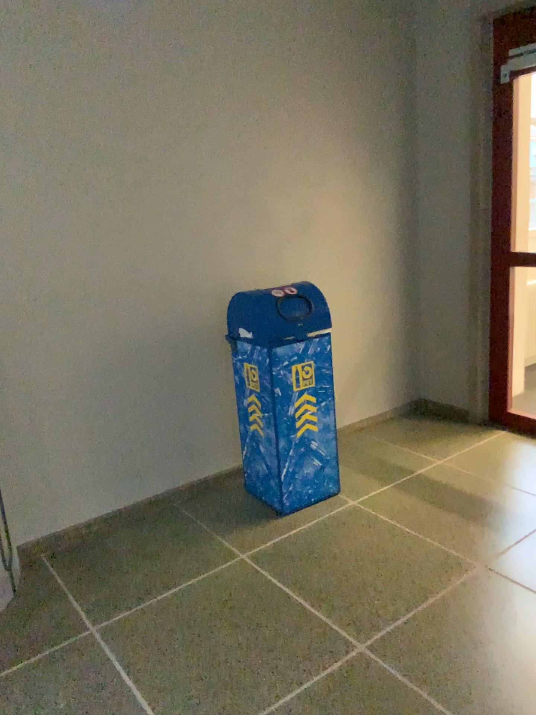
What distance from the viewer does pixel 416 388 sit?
4.16m

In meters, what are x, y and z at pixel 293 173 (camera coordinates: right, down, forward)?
(0.15, -0.98, 3.29)

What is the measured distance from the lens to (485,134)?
11.2 feet

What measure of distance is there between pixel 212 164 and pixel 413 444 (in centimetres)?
202

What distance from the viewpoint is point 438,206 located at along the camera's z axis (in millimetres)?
3762

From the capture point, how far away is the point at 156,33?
2711mm

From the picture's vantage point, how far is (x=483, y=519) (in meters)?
2.71

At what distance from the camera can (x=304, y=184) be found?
11.0 ft

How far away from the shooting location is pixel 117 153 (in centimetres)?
269

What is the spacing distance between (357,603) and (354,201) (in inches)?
91.0

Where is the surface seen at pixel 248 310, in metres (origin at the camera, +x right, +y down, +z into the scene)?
(-0.09, -0.19, 2.77)

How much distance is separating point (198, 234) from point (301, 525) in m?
1.52

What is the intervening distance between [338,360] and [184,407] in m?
1.07

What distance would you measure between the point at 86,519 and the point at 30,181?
5.19ft

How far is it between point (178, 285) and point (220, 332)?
0.35 meters

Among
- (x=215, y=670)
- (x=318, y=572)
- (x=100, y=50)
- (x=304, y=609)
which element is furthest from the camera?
(x=100, y=50)

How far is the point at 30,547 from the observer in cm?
272

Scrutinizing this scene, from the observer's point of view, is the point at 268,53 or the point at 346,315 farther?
the point at 346,315

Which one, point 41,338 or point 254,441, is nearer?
point 41,338

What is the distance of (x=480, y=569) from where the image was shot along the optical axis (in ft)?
7.71

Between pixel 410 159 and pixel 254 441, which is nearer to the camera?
pixel 254 441

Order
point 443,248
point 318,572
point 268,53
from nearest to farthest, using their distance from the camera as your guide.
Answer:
1. point 318,572
2. point 268,53
3. point 443,248

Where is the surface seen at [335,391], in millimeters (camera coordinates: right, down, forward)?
(430, 261, 3727)
